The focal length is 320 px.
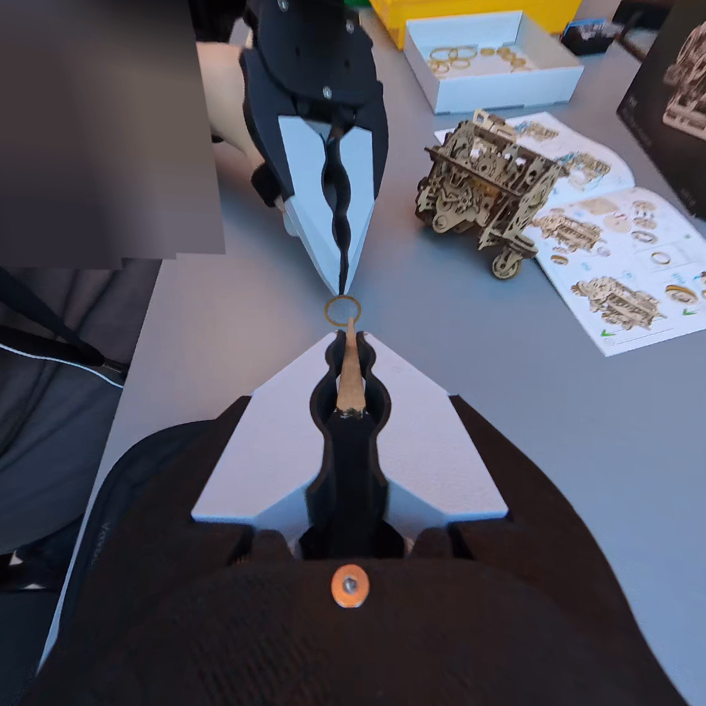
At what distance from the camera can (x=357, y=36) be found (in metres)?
0.20

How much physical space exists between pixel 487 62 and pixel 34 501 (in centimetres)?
71.2

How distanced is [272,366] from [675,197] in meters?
0.40

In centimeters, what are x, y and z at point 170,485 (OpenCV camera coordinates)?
(-3.9, 2.9, 7.0)

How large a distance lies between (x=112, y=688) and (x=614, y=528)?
0.715 ft

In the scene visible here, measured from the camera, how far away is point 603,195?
301 mm

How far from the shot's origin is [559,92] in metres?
0.39

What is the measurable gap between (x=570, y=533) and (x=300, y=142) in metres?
0.21

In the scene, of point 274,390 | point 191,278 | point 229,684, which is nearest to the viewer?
point 229,684

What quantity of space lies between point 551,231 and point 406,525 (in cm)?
29.5

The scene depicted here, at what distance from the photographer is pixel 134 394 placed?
8.53 inches

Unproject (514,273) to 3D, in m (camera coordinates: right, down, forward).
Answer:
(0.125, -0.061, 0.250)

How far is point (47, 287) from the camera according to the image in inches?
9.50

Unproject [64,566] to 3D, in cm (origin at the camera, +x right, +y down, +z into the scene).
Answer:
(-28.6, 21.3, 31.8)

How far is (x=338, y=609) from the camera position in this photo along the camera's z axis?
4.7 cm

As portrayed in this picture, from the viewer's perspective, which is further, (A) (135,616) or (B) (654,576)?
(B) (654,576)

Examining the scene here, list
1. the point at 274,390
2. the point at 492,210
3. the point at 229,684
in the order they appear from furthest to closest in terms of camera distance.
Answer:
the point at 492,210, the point at 274,390, the point at 229,684

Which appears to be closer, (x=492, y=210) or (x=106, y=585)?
(x=106, y=585)

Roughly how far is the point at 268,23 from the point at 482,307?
0.684ft

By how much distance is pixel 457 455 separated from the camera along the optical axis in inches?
2.98

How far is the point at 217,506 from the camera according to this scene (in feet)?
0.21

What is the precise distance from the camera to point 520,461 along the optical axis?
0.07 meters

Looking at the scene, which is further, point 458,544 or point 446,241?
point 446,241
